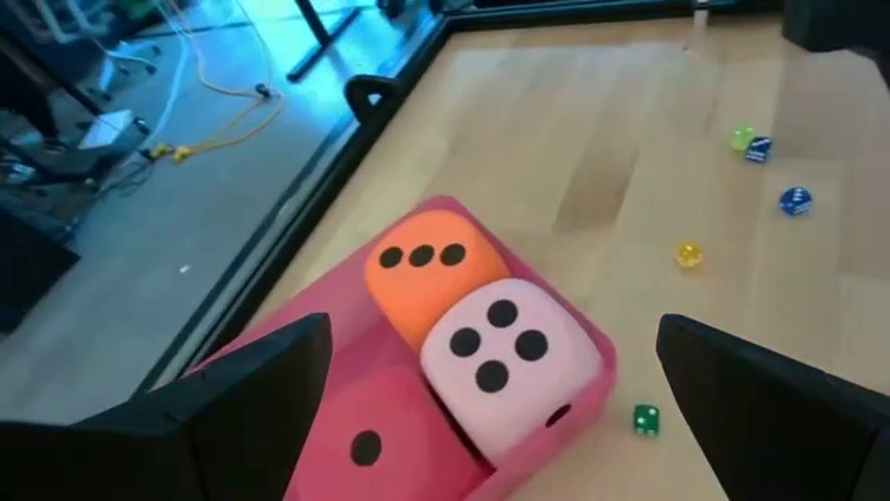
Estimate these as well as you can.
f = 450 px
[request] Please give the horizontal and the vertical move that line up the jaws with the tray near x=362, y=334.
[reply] Correction is 8.8 cm to the left and 14.6 cm down.
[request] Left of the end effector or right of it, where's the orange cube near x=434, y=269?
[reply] Left for the orange cube near x=434, y=269.
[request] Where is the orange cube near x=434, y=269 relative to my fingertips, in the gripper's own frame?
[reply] Measured from the fingertips in the gripper's own frame, the orange cube near x=434, y=269 lies 2.1 cm to the left, 5.9 cm down and 18.9 cm forward.
